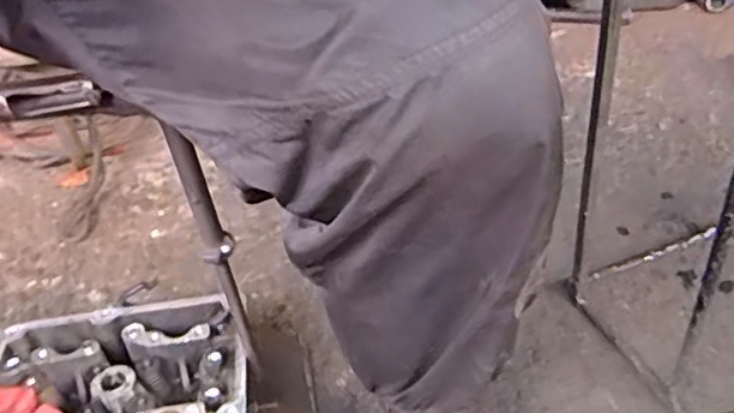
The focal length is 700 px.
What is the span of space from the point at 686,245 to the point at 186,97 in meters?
0.697

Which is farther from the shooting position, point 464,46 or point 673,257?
point 673,257

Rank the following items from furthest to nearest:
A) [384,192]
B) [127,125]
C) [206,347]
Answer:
[127,125] → [206,347] → [384,192]

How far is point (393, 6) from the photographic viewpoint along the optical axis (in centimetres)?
25.6

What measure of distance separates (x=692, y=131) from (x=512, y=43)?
0.893 meters

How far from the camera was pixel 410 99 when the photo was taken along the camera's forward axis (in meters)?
0.263

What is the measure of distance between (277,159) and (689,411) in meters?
0.529

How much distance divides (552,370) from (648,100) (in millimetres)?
596

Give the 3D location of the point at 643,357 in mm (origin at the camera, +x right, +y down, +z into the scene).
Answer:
(283, 154, 696)

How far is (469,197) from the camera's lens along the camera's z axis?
0.307 m

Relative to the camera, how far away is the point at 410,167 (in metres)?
0.283

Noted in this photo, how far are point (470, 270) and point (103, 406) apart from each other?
0.369 meters

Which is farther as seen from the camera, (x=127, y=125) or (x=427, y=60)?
(x=127, y=125)

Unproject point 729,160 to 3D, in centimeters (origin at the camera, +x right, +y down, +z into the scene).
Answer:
(50.8, -6.4, 96.5)

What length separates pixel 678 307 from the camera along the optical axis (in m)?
0.763

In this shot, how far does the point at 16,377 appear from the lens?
602 mm

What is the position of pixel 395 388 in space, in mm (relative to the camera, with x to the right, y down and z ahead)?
(19, 123, 467)

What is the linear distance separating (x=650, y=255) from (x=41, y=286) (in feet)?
2.406

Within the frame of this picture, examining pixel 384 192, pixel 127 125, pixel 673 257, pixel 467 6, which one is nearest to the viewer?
pixel 467 6

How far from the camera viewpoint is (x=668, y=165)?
3.206 ft

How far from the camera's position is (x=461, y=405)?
0.451m

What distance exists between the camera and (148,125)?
1.130 metres
